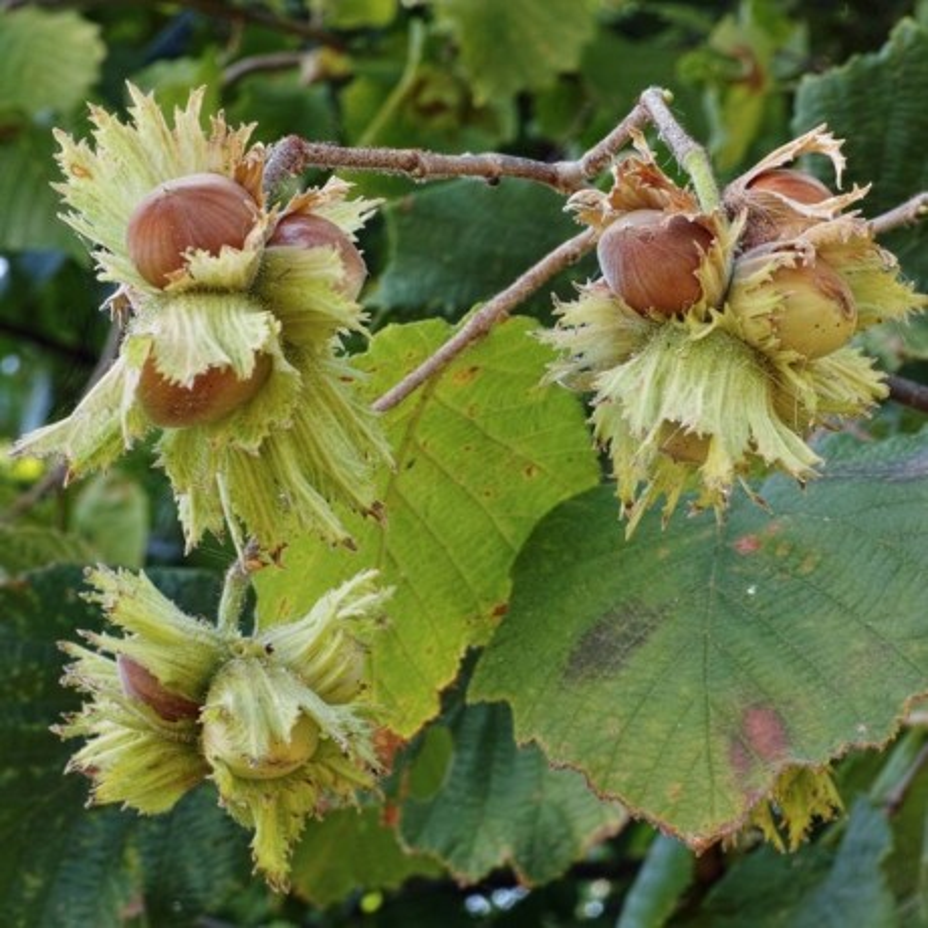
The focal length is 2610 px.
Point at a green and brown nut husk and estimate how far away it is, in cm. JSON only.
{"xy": [222, 325], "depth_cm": 33.0}
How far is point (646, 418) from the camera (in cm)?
33.6
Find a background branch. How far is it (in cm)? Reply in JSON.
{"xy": [491, 315], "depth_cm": 39.4}
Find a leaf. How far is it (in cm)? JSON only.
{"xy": [446, 505], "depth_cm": 42.4}
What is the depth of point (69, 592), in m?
0.487
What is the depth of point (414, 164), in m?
0.361
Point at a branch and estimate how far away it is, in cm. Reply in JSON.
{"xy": [454, 164], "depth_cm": 36.6}
